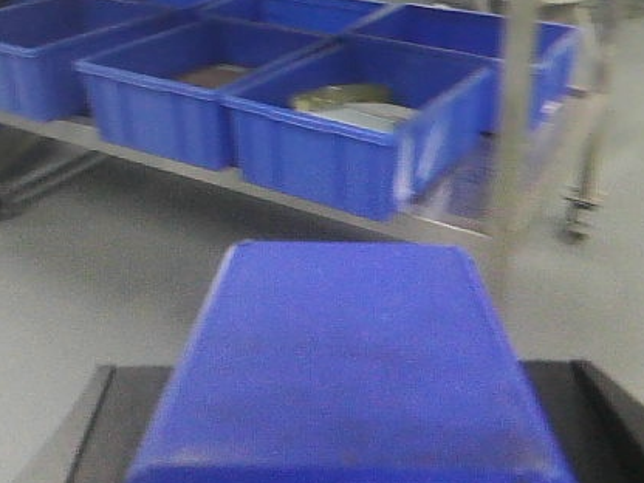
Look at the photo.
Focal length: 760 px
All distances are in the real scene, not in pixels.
The direct distance between pixel (x=311, y=135) and pixel (x=192, y=243) works out to 0.84 metres.
The distance from the camera to pixel (x=246, y=16) is 2.08 metres.
Pixel (x=629, y=301) has a depth from the camera of 1.79 metres.
